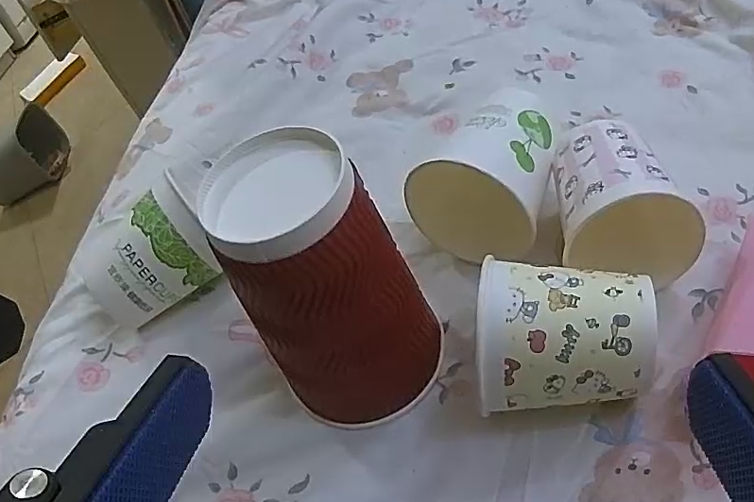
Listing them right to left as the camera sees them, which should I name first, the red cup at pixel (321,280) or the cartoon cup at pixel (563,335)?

the cartoon cup

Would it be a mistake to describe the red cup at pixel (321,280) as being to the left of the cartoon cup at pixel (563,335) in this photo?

no

